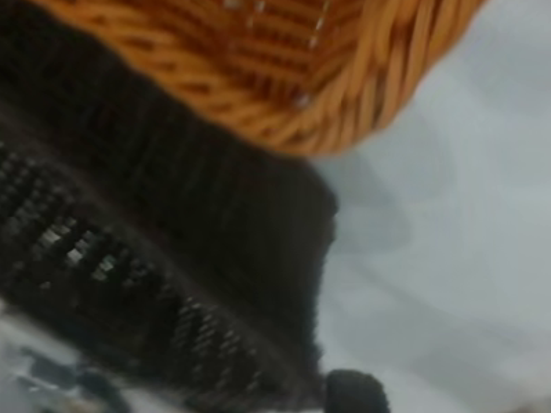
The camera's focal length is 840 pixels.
What is the distance between the camera and the point at (178, 232)? Answer in a sentence.
From the viewpoint of this photo, the point at (178, 232) is 31.2 centimetres away.
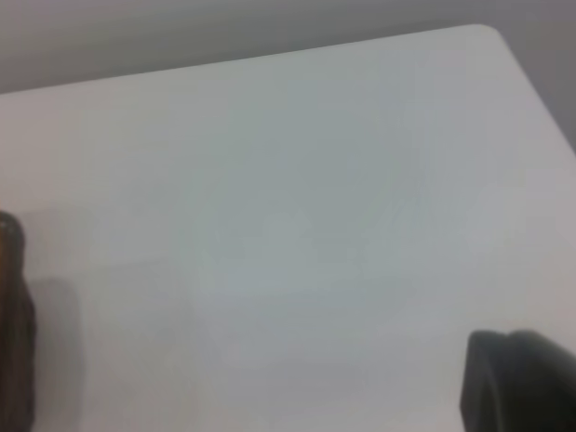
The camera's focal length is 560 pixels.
What is the distance between the camera and the point at (567, 416)? Answer in a sentence.
From the viewpoint of this photo, the point at (567, 416) is 9.0 centimetres away.
